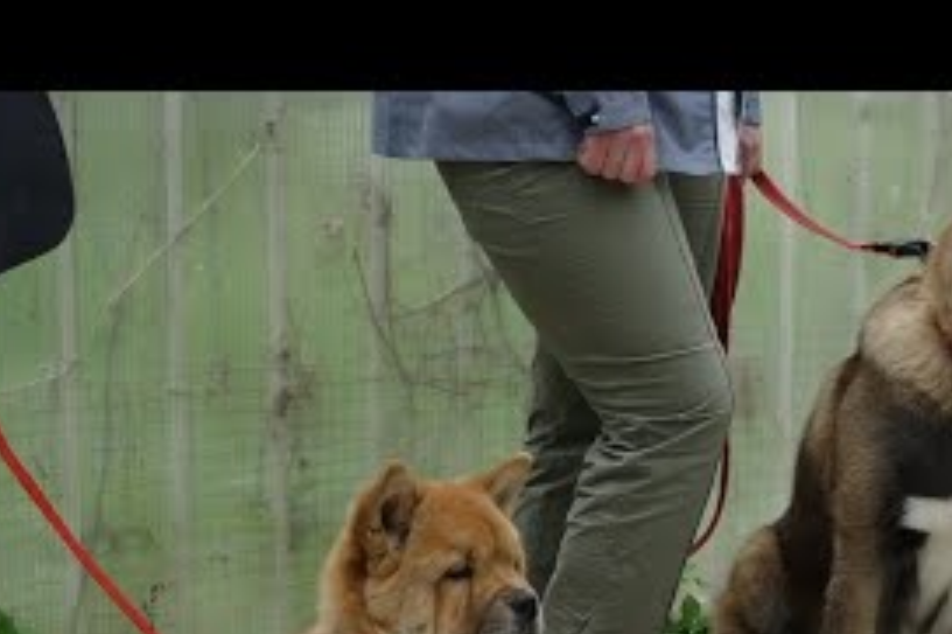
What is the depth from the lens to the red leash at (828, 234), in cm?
459.4
